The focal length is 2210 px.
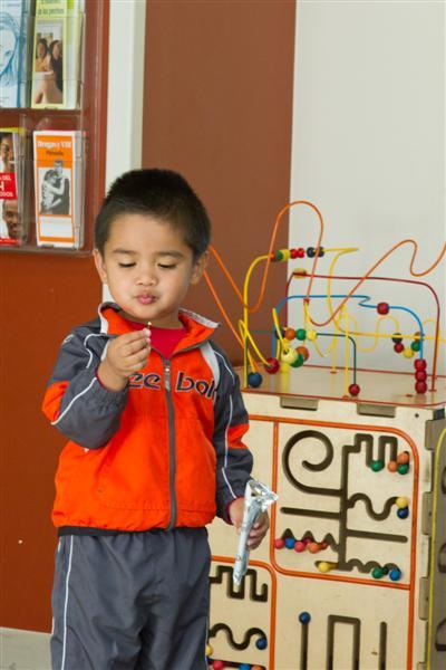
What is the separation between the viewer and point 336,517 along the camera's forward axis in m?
4.27

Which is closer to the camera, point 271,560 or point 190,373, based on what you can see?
point 190,373

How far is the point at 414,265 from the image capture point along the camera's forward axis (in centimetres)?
588

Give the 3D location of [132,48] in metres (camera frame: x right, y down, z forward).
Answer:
(-0.18, -0.56, 4.36)

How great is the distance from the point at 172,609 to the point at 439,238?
10.1 ft

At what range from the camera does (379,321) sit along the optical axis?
222 inches

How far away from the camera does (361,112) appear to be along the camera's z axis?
596 cm

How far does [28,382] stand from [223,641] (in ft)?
2.19

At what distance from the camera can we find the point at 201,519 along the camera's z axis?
291cm

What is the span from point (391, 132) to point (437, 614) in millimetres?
1928

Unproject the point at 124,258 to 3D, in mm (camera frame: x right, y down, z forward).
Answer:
(-127, -98, 2838)

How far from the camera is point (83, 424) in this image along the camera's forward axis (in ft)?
8.92

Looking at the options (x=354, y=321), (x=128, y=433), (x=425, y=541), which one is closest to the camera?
(x=128, y=433)

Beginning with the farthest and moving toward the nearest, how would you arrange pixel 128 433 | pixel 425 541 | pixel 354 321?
pixel 354 321 > pixel 425 541 > pixel 128 433

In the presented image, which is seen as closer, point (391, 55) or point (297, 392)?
point (297, 392)

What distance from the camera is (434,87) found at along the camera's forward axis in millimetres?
5825

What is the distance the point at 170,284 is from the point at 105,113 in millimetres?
1631

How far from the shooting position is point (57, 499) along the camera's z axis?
2.93 metres

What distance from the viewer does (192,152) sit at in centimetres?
498

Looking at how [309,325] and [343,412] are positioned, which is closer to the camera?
[343,412]

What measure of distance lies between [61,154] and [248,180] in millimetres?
1298

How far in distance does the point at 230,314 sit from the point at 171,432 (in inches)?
104

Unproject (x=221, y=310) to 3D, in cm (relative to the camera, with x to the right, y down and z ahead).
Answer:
(0, -5, 499)
